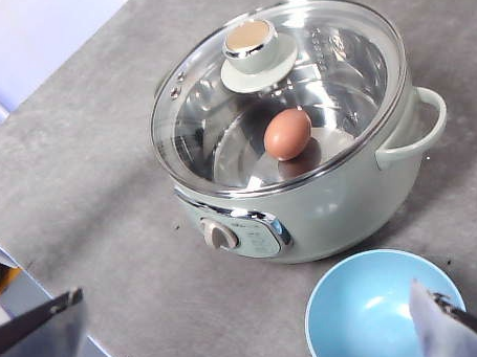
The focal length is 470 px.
[request] Give me the fingertip distance to the lid. Give it in m. Digits only.
[reply] 0.416
[request] Where does the egg sit laterally compared with the fingertips? Give it in m.
[reply] 0.034 to the right
[request] What's the distance to the egg from the camera position? Give it in m. Digits only.
[reply] 0.462
